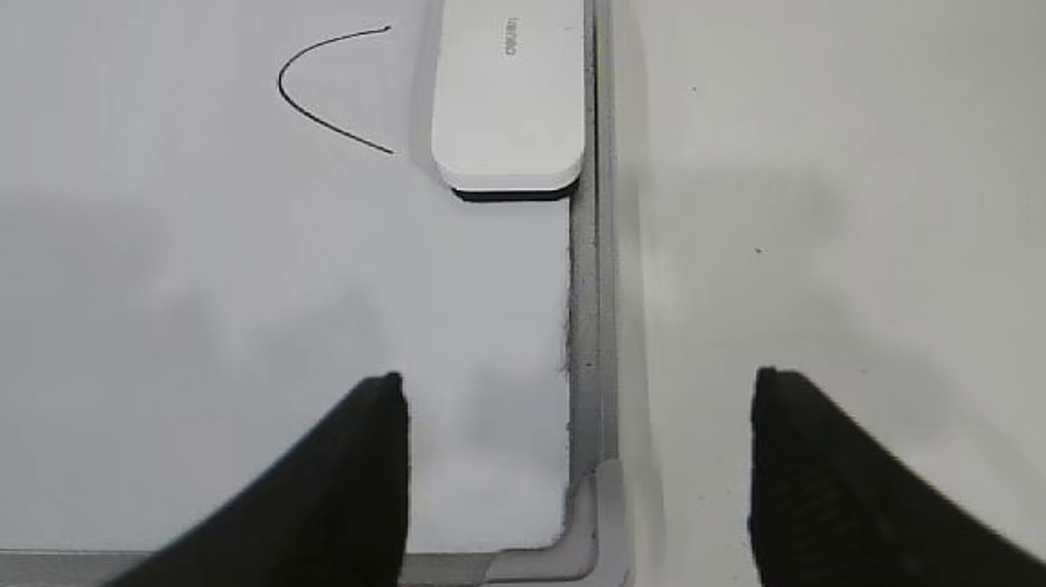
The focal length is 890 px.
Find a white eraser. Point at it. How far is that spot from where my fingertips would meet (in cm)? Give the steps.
Where the fingertips would meet: at (575, 430), depth ≈ 12.1 cm
White eraser: at (510, 76), depth ≈ 36.9 cm
Forward = object depth − fingertip depth = 36.9 − 12.1 = 24.8 cm
Right of the fingertips ≈ -3.0 cm
Down from the fingertips ≈ -9.5 cm
Total distance = √(forward² + right² + down²) = √(24.8² + (-3.0)² + (-9.5)²) = 26.7 cm
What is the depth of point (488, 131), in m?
0.353
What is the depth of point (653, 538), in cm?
30.4
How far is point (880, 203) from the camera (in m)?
0.383
